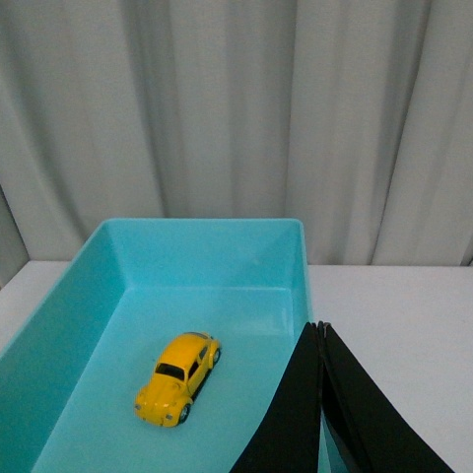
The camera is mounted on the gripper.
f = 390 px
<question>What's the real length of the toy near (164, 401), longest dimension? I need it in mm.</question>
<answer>approximately 95 mm</answer>
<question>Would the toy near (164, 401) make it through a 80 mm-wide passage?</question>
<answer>yep</answer>
